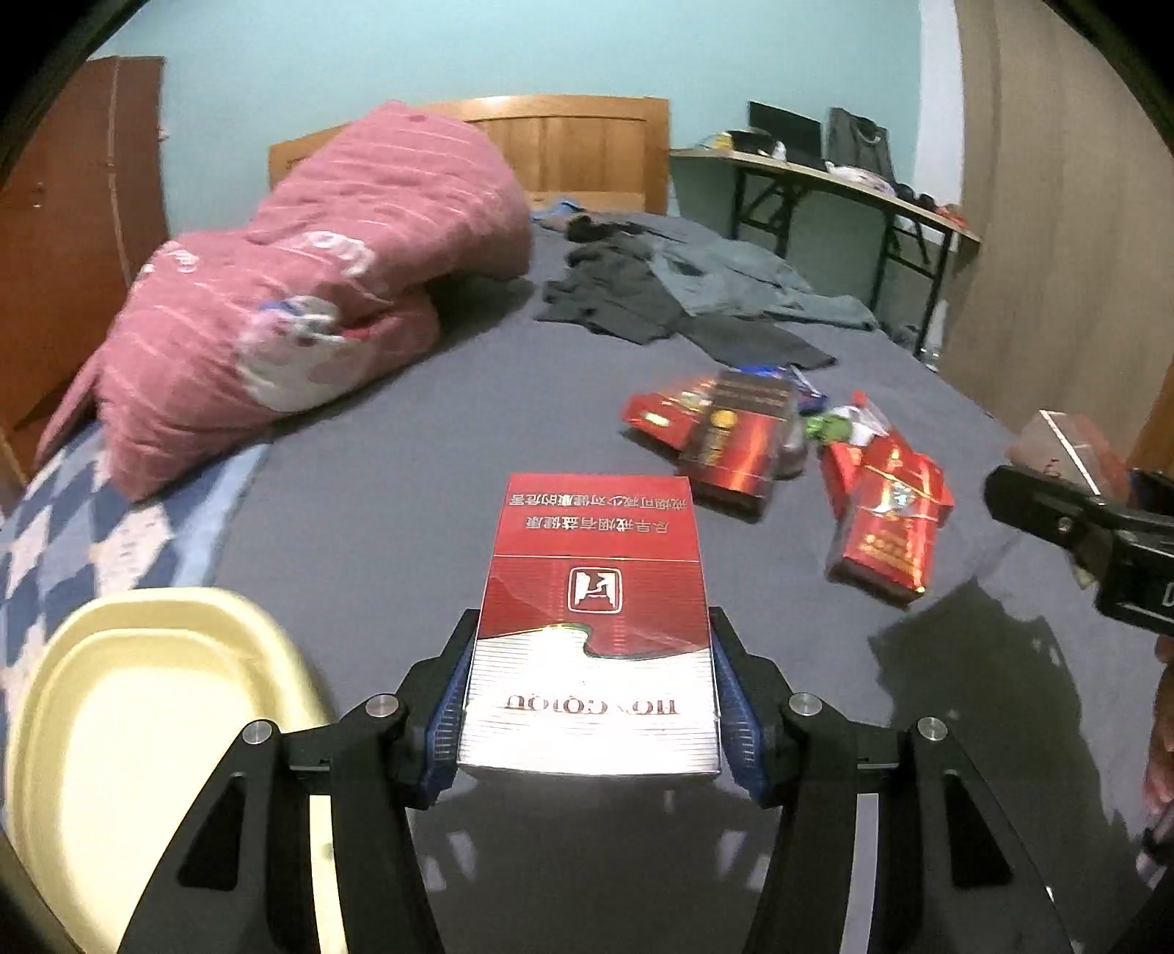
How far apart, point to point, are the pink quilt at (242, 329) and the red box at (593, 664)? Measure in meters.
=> 0.37 m
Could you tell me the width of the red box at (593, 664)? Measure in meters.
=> 0.05 m
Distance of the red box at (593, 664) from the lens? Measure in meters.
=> 0.09 m
